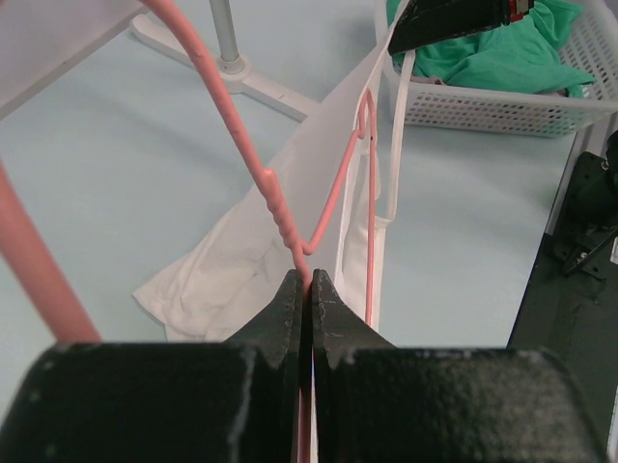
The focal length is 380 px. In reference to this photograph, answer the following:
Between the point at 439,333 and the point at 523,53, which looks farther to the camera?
the point at 523,53

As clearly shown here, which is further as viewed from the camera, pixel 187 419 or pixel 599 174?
pixel 599 174

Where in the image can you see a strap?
[398,135]

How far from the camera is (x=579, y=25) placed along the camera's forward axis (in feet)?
1.91

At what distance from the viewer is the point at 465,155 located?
0.54 meters

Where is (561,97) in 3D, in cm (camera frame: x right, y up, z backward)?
(31.3, 17.2, -46.9)

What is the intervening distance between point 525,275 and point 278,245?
308mm

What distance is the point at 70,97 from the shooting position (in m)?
0.53

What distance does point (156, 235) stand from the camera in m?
0.45

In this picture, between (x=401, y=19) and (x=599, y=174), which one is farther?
(x=599, y=174)

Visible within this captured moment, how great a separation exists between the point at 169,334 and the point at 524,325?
1.310 ft

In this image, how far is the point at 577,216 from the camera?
0.50 metres

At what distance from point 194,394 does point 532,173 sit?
0.61 meters

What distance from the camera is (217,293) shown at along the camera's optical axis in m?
0.42

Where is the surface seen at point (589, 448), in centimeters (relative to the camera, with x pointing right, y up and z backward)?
(2.2, -1.7, -2.9)

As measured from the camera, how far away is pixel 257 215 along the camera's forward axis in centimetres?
46.0

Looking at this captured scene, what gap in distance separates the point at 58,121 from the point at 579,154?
74.4 cm

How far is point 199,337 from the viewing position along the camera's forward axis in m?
0.40
